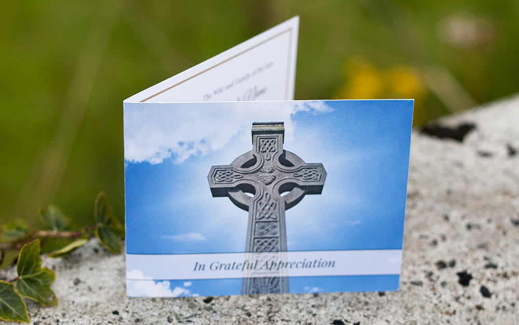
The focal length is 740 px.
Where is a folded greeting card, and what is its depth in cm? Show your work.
Pixel: (261, 181)
Edges: (126, 172), (404, 191)
Size in pixels = √((404 − 126)² + (191 − 172)²) = 279 px
Physical size ≈ 12.8 cm
Distance = focal length × physical size ÷ size in pixels = 740 × 12.8 ÷ 279 = 33.9 cm
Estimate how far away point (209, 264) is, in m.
0.347
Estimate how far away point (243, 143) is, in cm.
32.9
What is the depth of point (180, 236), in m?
0.340
